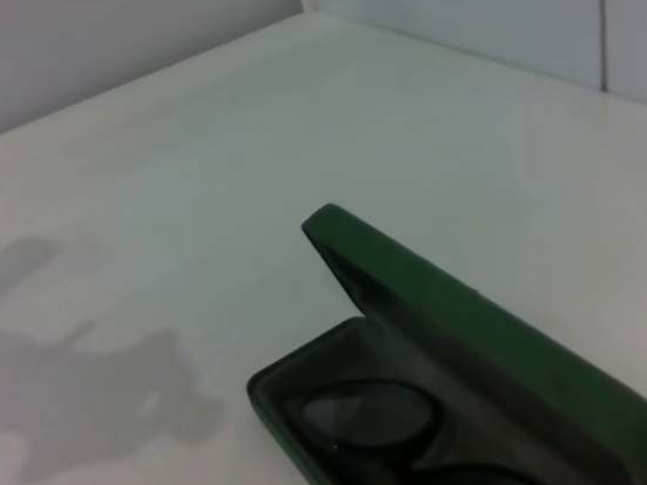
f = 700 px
Prompt: How far does the spot at pixel (569, 81) lie from the point of view of this shot? [cm]
Response: About 46.8cm.

Prompt: What's the distance to the spot at pixel (159, 246) from the camera position? [cm]
Response: About 41.5cm.

Prompt: does the spot at pixel (528, 259) sit further than 70cm away from the lens
Response: No.

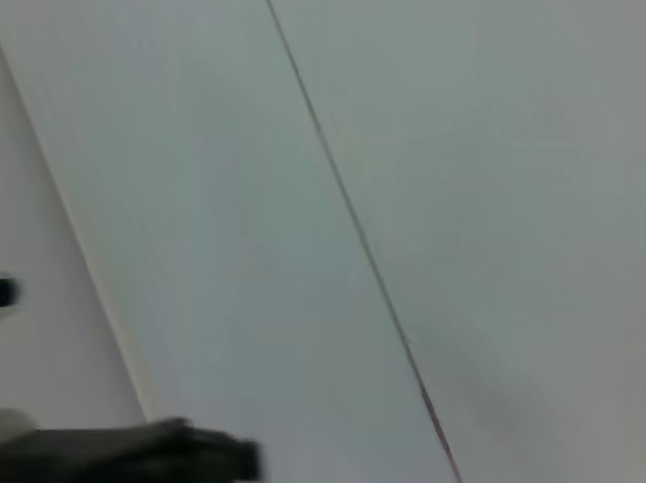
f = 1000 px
Prompt: How far does the spot at pixel (133, 10) lie from the point of view of this shot? [cm]
Response: About 80.7cm.

Prompt: What's the distance to the spot at pixel (7, 98) from the camera position? [cm]
Response: About 96.0cm.

Prompt: does the spot at pixel (542, 180) sit further than 100cm away from the lens
Response: No.

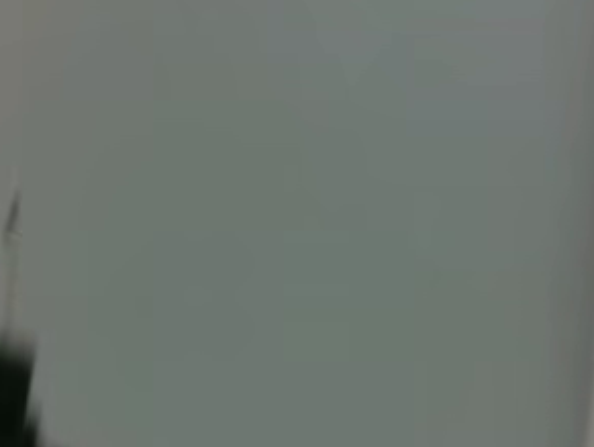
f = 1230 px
Prompt: How far does the spot at pixel (103, 405) lie from the point of view of this shot? [cm]
Response: About 74.8cm.

Prompt: What's the distance to the spot at pixel (535, 76) from the camera position? [cm]
Response: About 77.5cm.

Prompt: does the spot at pixel (392, 245) sit further than 150cm away from the lens
Response: No.

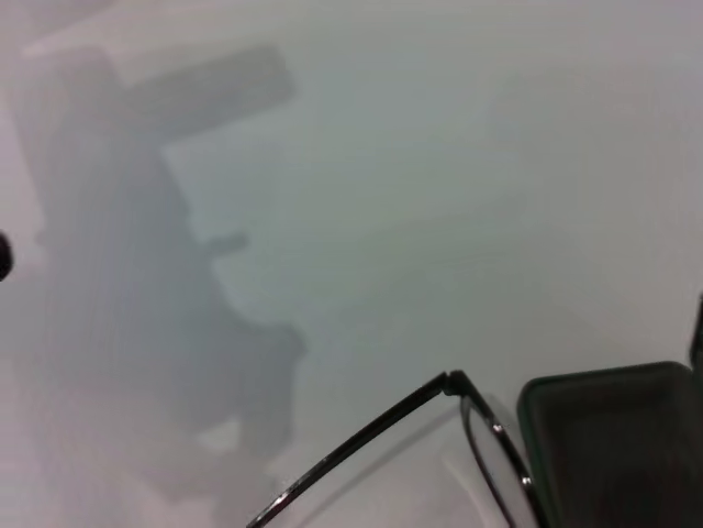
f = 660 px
Prompt: How far does the spot at pixel (590, 338) lie from the point of view of this shot? [cm]
Response: About 26.1cm.

Prompt: What's the distance to the spot at pixel (631, 77) from the camera position? [cm]
Response: About 32.6cm.

Prompt: does the spot at pixel (271, 56) sit further than 81cm away from the lens
Response: No.

